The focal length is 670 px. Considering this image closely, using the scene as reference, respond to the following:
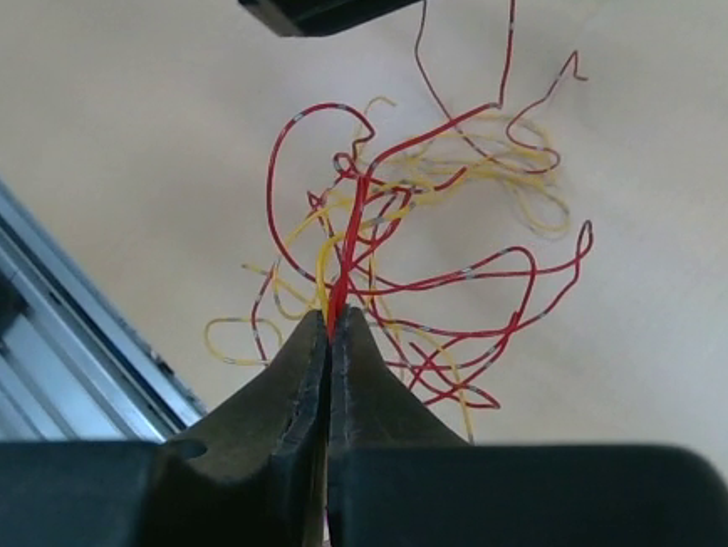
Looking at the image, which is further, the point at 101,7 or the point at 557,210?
the point at 101,7

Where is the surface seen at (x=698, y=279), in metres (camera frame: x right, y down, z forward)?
(0.165, 0.003, 0.326)

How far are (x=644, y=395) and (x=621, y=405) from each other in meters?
0.012

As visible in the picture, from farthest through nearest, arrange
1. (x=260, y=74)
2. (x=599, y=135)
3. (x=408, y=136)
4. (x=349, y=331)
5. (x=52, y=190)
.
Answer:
(x=52, y=190) > (x=260, y=74) > (x=408, y=136) > (x=599, y=135) > (x=349, y=331)

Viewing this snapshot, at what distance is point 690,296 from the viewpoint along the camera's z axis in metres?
0.326

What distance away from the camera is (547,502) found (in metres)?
0.033

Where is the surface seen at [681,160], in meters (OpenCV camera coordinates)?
(0.162, -0.058, 0.335)

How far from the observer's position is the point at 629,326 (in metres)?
0.332

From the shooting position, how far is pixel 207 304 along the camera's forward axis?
15.72 inches

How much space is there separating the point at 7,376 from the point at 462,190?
12.36 inches

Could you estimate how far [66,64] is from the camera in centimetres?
45.4

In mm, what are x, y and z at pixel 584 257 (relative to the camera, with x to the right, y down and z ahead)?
(114, -8, 342)

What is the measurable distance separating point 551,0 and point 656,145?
101mm

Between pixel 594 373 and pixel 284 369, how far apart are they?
26.5 centimetres

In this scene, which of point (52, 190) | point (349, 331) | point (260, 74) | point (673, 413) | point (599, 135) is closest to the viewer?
point (349, 331)

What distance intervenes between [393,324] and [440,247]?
0.162 ft

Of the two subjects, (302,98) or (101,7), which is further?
(101,7)

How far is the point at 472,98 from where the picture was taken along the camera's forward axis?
0.369 meters

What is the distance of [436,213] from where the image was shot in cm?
36.7

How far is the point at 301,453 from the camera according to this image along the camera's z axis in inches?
2.86

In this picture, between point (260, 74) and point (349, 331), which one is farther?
point (260, 74)

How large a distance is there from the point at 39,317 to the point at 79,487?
1.450 feet

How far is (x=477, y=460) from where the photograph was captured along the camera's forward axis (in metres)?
0.034
